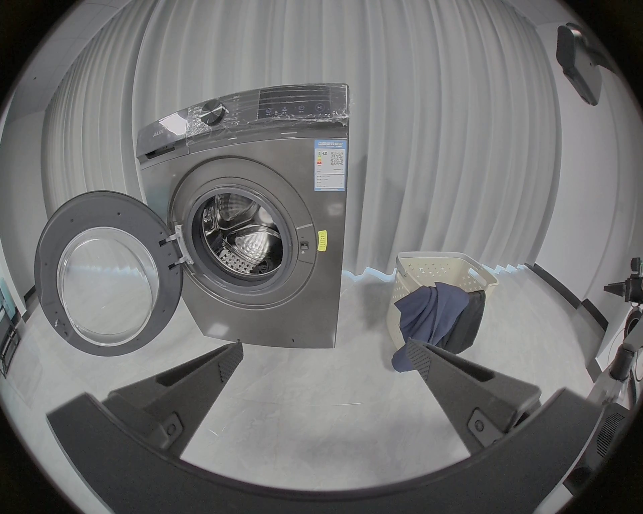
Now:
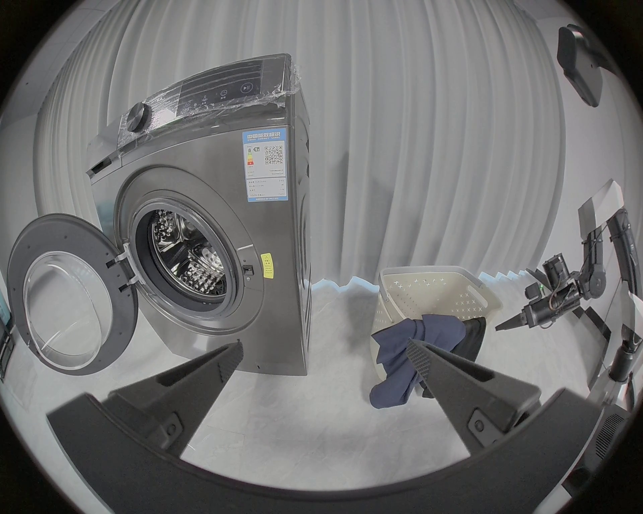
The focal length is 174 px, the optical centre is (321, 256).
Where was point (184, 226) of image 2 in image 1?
[220, 217]
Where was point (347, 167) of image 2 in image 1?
[365, 168]
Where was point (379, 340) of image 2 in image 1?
[400, 307]
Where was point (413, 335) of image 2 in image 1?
[428, 300]
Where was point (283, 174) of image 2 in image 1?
[342, 173]
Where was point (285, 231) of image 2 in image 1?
[339, 214]
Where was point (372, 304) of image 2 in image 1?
[385, 290]
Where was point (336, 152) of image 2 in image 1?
[355, 154]
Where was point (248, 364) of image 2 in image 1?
[282, 339]
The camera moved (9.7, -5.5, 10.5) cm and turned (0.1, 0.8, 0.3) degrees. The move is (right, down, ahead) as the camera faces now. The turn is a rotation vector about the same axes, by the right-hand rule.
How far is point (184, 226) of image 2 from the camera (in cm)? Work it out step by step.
Match in image 1: (220, 217)
Lens distortion: too large to triangulate
Depth ≈ 60.8 cm
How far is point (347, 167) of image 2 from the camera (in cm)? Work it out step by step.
Match in image 1: (365, 168)
Lens distortion: too large to triangulate
Depth ≈ 72.3 cm
